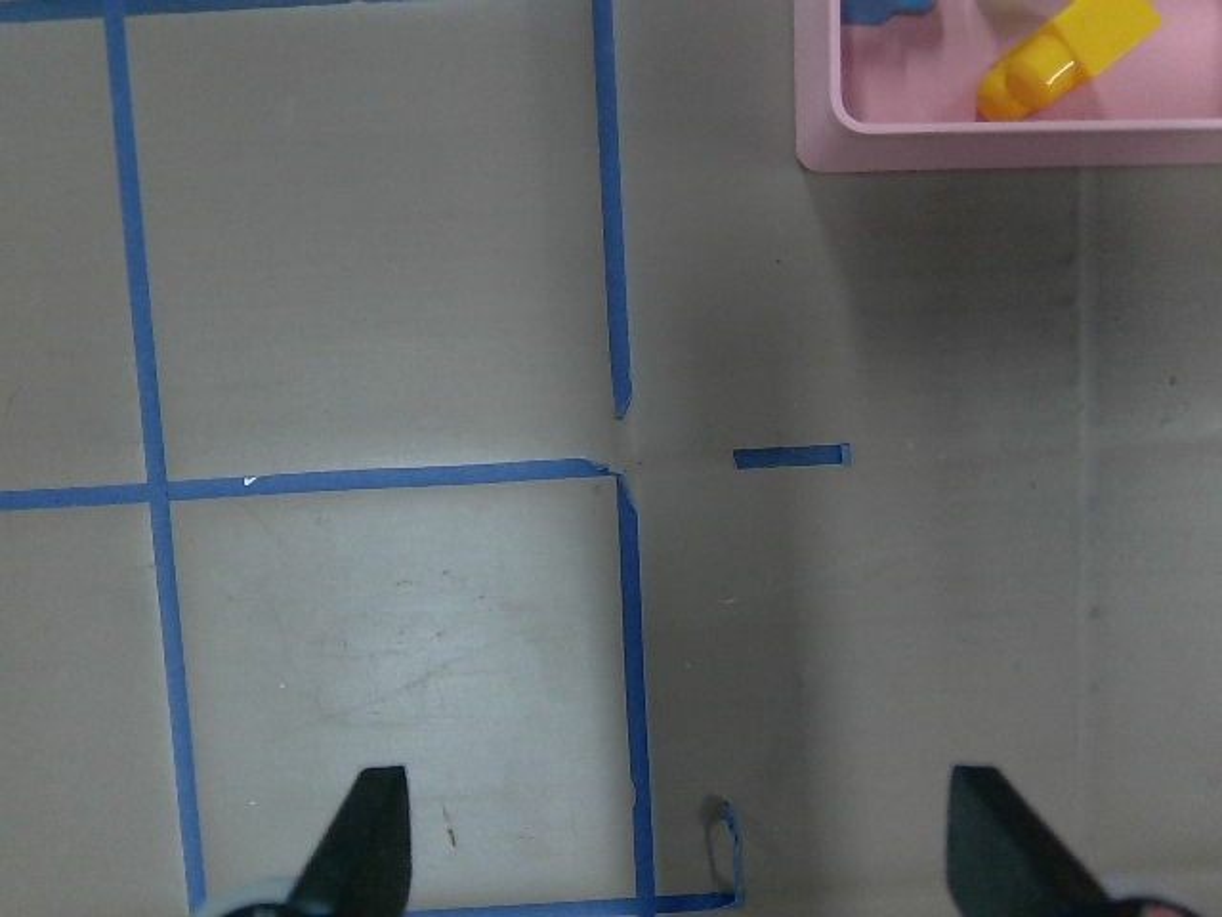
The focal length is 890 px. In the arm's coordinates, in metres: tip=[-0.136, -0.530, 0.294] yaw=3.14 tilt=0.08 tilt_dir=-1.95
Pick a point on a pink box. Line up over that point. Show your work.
Pink box: at (884, 90)
Spot straight below the gripper: (629, 547)
Error right in the image: about 0.132 m
Error up in the image: about 0.227 m
Image right, in the arm's axes = (cos(yaw), sin(yaw)) = (cos(3.14), sin(3.14)) = (-1.000, 0.002)
Image up, in the arm's axes = (-sin(yaw), cos(yaw)) = (-0.002, -1.000)
Move = error right * image right + error up * image up = 0.132 * (-1.000, 0.002) + 0.227 * (-0.002, -1.000) = (-0.132, -0.227) m
New position = tip + move = (-0.136, -0.530) + (-0.132, -0.227) = (-0.268, -0.757) m
Distance to move = sqrt((-0.132)^2 + (-0.227)^2) = 0.263 m
Already lined up (within 0.02 m)? 0.263 >= 0.02, so no
